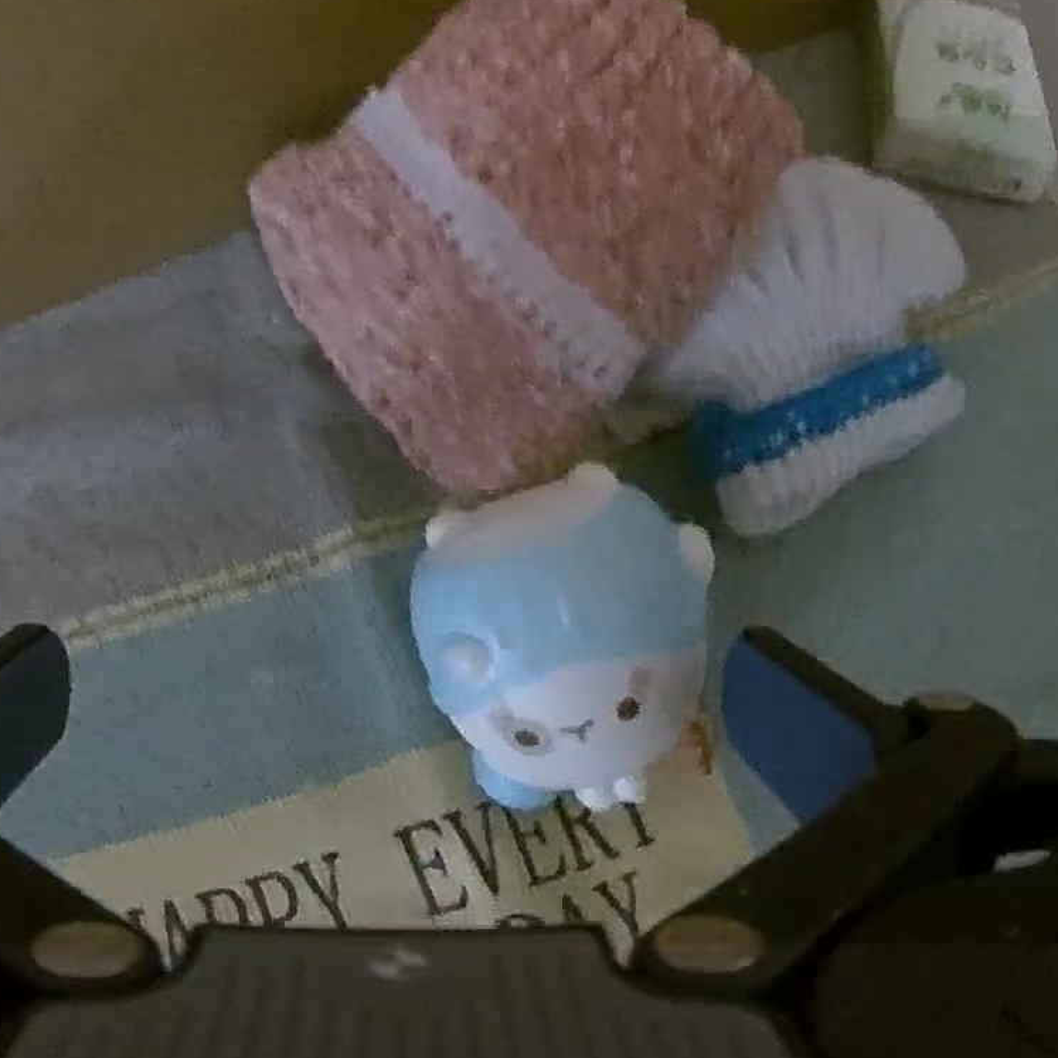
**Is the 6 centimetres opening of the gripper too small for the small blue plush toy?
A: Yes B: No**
B

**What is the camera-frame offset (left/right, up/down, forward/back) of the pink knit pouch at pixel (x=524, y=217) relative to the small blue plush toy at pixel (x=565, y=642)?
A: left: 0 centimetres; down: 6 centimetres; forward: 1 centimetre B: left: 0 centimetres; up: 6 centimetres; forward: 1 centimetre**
B

